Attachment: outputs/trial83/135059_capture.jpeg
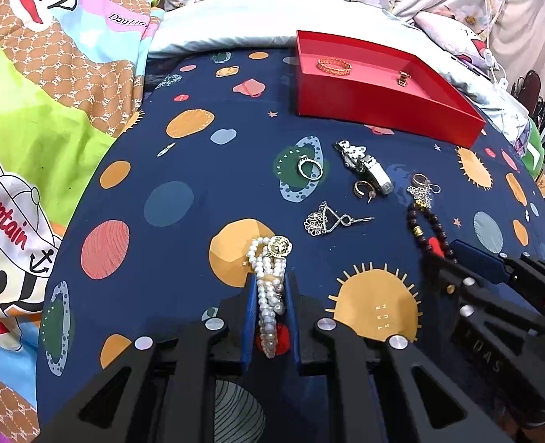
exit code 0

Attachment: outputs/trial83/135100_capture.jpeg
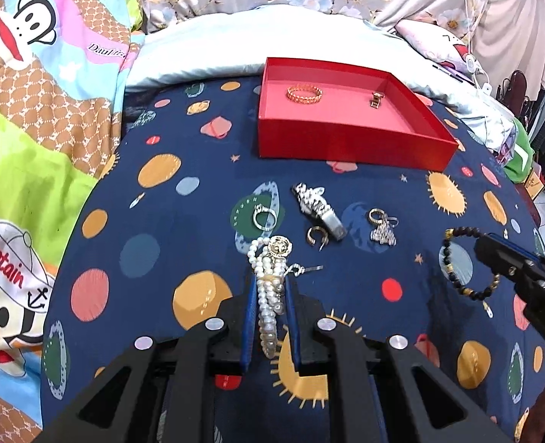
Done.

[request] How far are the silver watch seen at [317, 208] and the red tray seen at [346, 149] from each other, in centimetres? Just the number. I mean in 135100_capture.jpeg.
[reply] 8.6
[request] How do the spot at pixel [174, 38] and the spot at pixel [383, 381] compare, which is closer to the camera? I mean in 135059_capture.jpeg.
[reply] spot at pixel [383, 381]
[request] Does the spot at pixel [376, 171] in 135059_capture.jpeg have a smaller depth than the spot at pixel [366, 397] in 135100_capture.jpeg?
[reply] No
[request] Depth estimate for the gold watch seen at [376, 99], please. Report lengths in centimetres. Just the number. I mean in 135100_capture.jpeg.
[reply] 33.3
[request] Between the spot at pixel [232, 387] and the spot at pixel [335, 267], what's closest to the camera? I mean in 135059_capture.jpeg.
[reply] spot at pixel [232, 387]
